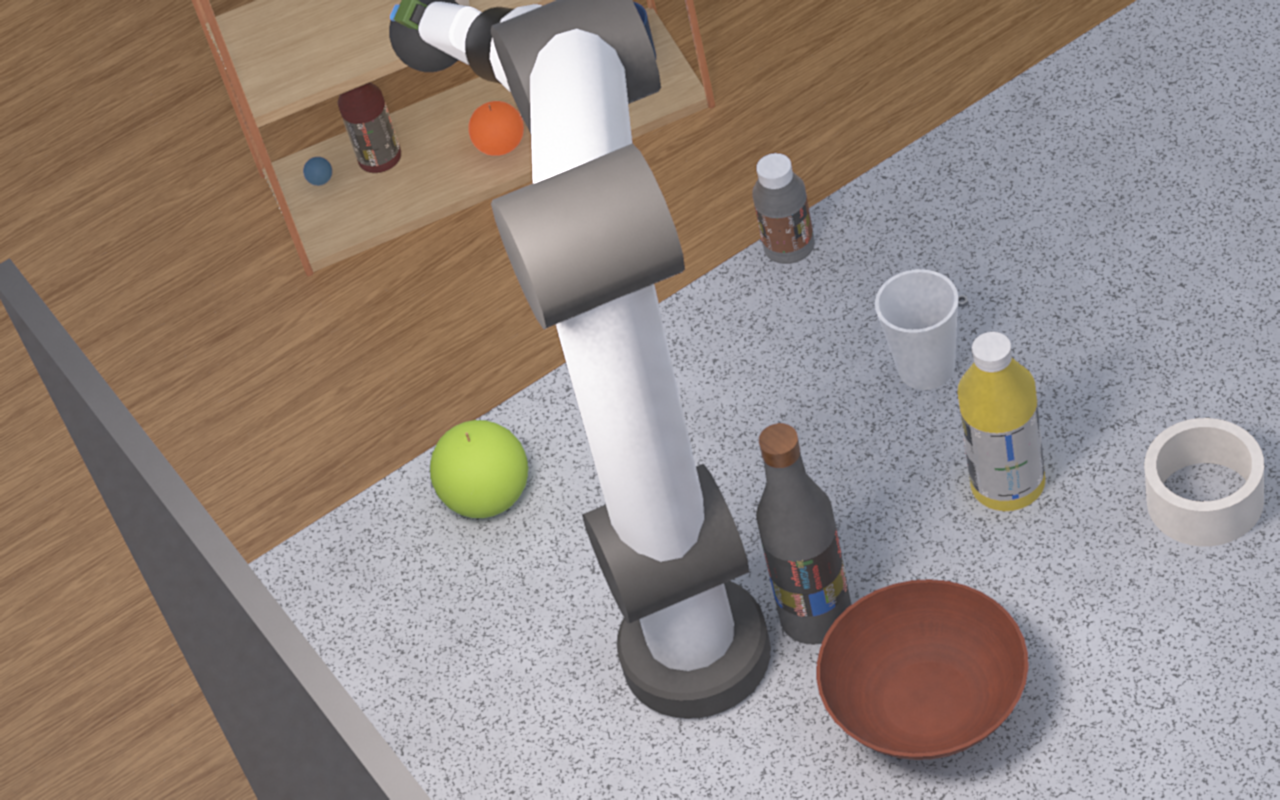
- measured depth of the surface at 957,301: 8.0 feet.
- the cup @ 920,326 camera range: 8.2 feet.
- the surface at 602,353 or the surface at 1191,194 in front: The surface at 602,353.
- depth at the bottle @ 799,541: 7.4 feet.
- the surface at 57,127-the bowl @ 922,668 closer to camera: The bowl @ 922,668.
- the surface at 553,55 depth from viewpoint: 7.0 feet.
